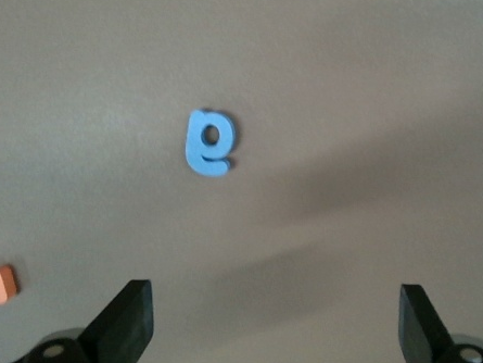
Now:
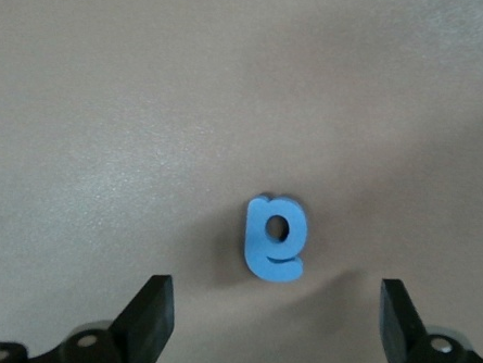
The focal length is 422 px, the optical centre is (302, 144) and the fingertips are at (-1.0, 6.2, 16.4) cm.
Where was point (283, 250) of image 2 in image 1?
[214, 151]
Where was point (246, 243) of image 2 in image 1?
[187, 143]
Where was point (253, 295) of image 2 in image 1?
[191, 184]
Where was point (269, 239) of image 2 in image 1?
[204, 142]
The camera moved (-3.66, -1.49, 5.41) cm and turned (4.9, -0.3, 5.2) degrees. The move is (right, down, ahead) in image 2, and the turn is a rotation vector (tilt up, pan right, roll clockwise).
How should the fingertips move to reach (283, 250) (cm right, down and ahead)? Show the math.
Same point in image 1: (214, 151)
Lens distortion: small
With the camera's turn undone = (214, 151) rotated by (-4.9, 0.3, -5.2) degrees = (218, 195)
Disparity in x = 218 - 283 = -65 px
Pixels from centre = 218 - 302 = -84 px
Depth = (focal length * move right - pixels from centre * move ahead) / disparity = (422 * (-3.66) - (-84) * 5.41) / (-65) = (-1544.52 - (-454.44)) / (-65) = -1090.08 / (-65) = 16.8 cm
Right of the camera = (x - centre x) * depth / focal length = (283 - 302) * 16.8 / 422 = -0.8 cm
Down from the camera = (y - centre y) * depth / focal length = (250 - 144) * 16.8 / 422 = 4.2 cm
Offset = (right, down, depth) - fingertips = (-0.8, 4.2, 16.8) - (-1.0, 6.2, 16.4) = (0.2, -2.0, 0.4) cm
Between the fingers? no
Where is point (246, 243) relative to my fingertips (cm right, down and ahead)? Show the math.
Same point in image 1: (187, 143)
Lens distortion: small
With the camera's turn undone = (187, 143) rotated by (-4.9, 0.3, -5.2) degrees = (191, 189)
Disparity in x = 191 - 246 = -55 px
Pixels from centre = 191 - 302 = -111 px
Depth = (focal length * move right - pixels from centre * move ahead) / disparity = (422 * (-3.66) - (-111) * 5.41) / (-55) = (-1544.52 - (-600.51)) / (-55) = -944.01 / (-55) = 17.2 cm
Right of the camera = (x - centre x) * depth / focal length = (246 - 302) * 17.2 / 422 = -2.3 cm
Down from the camera = (y - centre y) * depth / focal length = (243 - 144) * 17.2 / 422 = 4.0 cm
Offset = (right, down, depth) - fingertips = (-2.3, 4.0, 17.2) - (-1.0, 6.2, 16.4) = (-1.3, -2.2, 0.8) cm
Between the fingers? no
